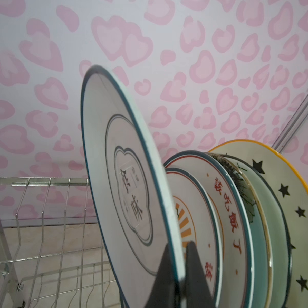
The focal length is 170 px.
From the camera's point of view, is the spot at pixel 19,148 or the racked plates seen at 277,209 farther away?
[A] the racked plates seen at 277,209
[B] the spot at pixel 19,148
B

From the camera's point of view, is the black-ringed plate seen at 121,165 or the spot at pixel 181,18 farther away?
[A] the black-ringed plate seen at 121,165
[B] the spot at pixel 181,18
B

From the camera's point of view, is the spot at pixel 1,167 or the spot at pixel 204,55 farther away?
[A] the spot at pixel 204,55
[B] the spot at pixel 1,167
B

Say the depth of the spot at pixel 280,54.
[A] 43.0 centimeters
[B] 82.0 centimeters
A

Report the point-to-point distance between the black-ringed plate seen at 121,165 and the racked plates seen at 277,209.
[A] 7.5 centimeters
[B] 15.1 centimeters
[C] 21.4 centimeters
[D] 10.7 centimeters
B

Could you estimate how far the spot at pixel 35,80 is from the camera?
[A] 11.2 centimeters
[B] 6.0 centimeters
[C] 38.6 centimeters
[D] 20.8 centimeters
C

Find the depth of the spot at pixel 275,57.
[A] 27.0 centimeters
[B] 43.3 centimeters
B

